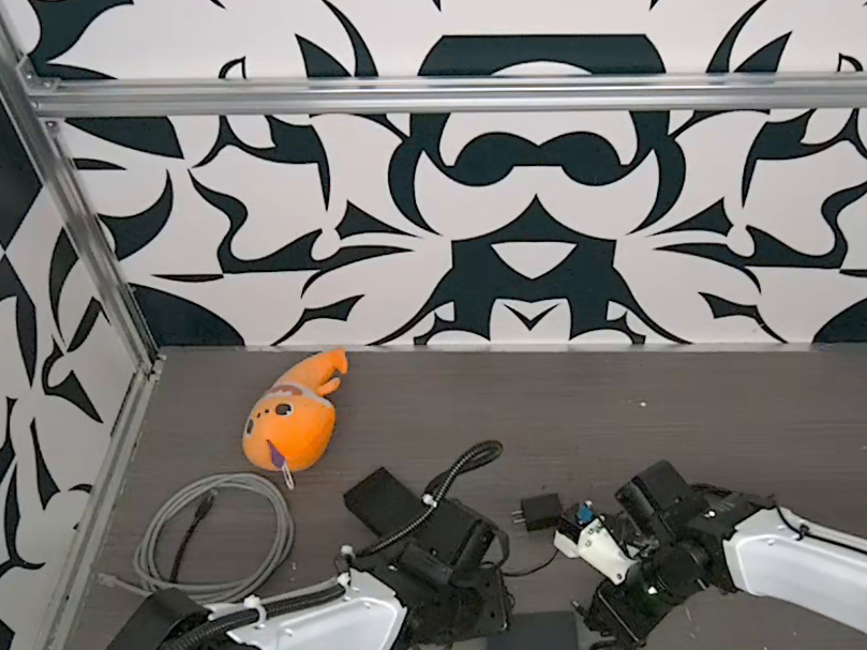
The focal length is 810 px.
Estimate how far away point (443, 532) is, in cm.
73.7
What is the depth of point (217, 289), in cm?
119.8
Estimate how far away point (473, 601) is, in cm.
81.4
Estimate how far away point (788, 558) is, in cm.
61.0
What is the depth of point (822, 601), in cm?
59.3
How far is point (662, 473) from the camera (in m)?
0.768
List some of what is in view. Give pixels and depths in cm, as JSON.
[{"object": "grey ethernet cable", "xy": [219, 538], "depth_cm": 102.7}, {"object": "loose black cable", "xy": [208, 497], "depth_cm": 105.2}, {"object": "orange plush toy", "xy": [289, 432], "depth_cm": 103.5}]
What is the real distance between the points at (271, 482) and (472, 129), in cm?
51.8
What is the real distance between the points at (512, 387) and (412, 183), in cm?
34.0
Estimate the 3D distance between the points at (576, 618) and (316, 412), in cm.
42.1
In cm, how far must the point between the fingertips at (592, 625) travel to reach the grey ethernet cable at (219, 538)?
48.0
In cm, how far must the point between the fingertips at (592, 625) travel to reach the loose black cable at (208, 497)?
51.8
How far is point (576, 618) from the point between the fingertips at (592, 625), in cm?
2.0
